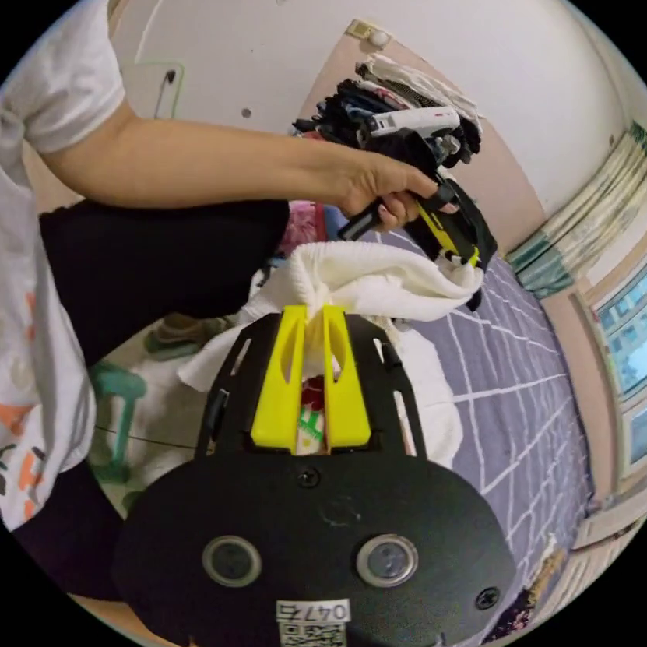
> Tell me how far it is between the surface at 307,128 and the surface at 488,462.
roughly 108.6cm
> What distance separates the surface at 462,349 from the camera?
roughly 39.4cm
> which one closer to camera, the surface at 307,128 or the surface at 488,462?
the surface at 488,462
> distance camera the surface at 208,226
roughly 19.9cm
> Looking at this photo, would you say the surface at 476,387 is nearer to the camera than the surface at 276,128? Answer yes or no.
yes
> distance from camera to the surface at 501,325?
roughly 58.9cm
